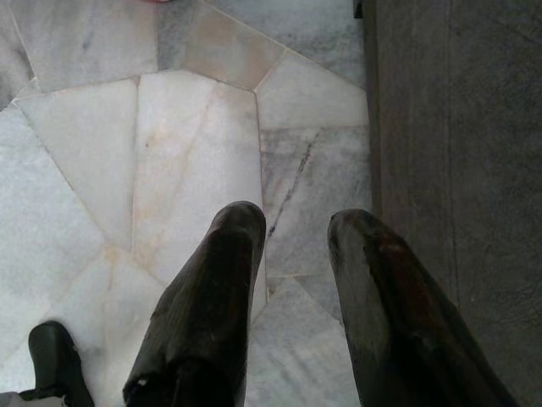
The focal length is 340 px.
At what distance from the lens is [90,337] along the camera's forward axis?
63.1 centimetres

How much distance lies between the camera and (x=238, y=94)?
68.9 centimetres

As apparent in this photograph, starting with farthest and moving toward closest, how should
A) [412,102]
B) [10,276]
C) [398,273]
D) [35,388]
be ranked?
[10,276] → [35,388] → [412,102] → [398,273]

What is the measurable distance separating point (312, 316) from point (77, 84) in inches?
25.62

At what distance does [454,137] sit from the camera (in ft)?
1.06

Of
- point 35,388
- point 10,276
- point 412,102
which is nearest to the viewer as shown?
point 412,102

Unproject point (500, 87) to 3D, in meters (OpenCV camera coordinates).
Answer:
(0.196, -0.097, 0.290)

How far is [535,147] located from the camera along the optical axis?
271 millimetres

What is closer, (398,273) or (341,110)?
(398,273)

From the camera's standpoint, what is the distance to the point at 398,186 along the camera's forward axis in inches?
16.08

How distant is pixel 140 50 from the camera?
0.68 m

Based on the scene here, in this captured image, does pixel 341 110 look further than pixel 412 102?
Yes

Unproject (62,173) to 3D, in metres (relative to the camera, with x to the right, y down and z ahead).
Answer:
(-0.402, -0.053, 0.652)

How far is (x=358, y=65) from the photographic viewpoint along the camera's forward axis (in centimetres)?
71.2

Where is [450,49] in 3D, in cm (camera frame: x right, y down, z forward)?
(17.0, -14.4, 32.1)

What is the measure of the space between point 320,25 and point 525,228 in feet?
1.96

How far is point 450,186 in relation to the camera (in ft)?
1.08

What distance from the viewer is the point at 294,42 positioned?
0.71 meters

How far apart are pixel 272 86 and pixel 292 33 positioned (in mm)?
125

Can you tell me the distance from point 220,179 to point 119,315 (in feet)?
1.04

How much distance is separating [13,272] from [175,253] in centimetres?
29.9

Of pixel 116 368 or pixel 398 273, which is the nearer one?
pixel 398 273

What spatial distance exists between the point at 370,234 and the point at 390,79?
0.40m
